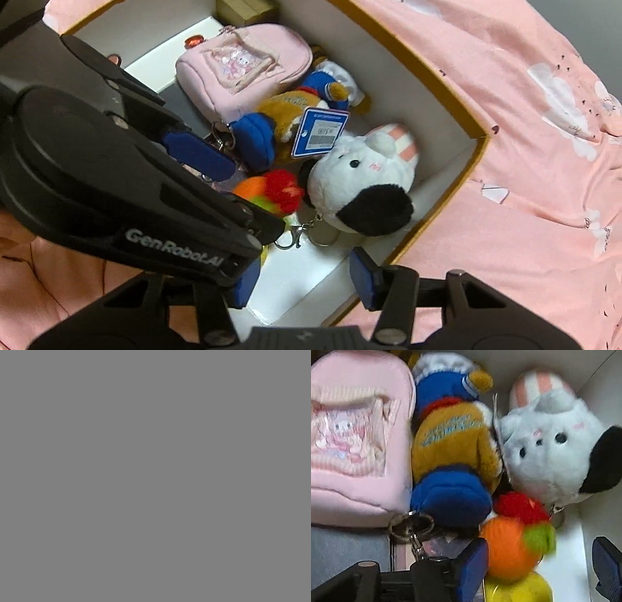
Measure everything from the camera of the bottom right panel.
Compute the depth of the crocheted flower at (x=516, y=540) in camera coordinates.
I'd estimate 19.0 cm.

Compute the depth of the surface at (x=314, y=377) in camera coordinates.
I'd estimate 19.1 cm.

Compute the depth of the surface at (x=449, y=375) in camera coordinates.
I'd estimate 21.0 cm.

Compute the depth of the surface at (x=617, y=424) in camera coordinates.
I'd estimate 22.3 cm.

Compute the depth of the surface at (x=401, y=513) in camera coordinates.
I'd estimate 17.8 cm.

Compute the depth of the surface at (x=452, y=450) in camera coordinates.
I'd estimate 18.0 cm.

